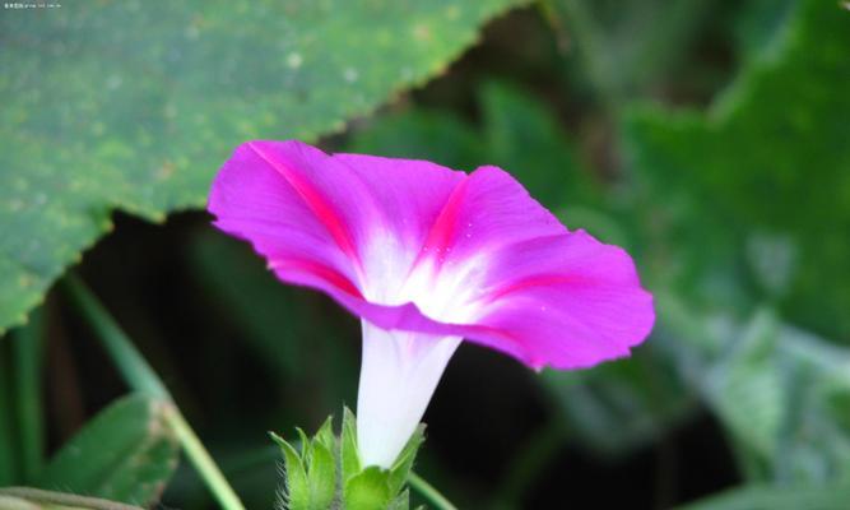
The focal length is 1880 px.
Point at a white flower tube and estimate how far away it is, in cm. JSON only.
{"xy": [396, 388], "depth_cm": 25.3}
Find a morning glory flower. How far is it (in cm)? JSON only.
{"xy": [431, 270], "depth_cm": 26.5}
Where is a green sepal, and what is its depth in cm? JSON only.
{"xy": [349, 446], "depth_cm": 25.5}
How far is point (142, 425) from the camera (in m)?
0.312
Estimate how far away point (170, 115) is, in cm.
34.8
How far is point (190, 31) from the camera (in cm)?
36.4
